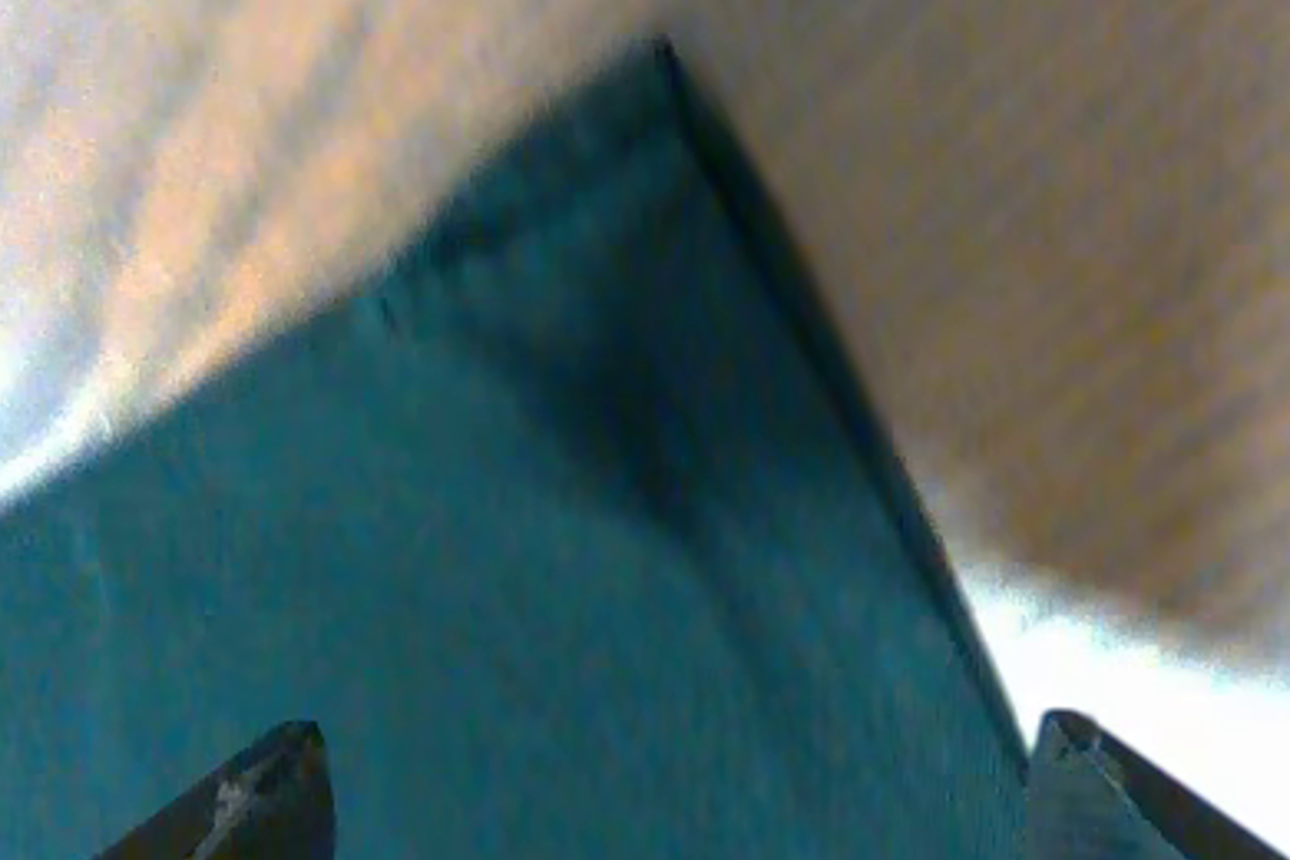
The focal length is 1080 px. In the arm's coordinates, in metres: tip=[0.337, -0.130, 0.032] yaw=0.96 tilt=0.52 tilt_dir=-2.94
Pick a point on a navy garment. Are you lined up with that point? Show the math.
Navy garment: at (507, 534)
Going straight down, the gripper lands at: (811, 660)
Offset right in the image ≈ -0.044 m
Offset up in the image ≈ 0.013 m
Image right, in the arm's axes = (cos(yaw), sin(yaw)) = (cos(0.96), sin(0.96)) = (0.574, 0.819)
Image up, in the arm's axes = (-sin(yaw), cos(yaw)) = (-0.819, 0.574)
Move = offset right × image right + offset up × image up = -0.044 × (0.574, 0.819) + 0.013 × (-0.819, 0.574) = (-0.036, -0.029) m
Target = tip + move = (0.337, -0.130) + (-0.036, -0.029) = (0.301, -0.159) m
Length of the move = √((-0.036)² + (-0.029)²) = 0.046 m
Lined up (within 0.02 m)? 0.046 ≥ 0.02, so no
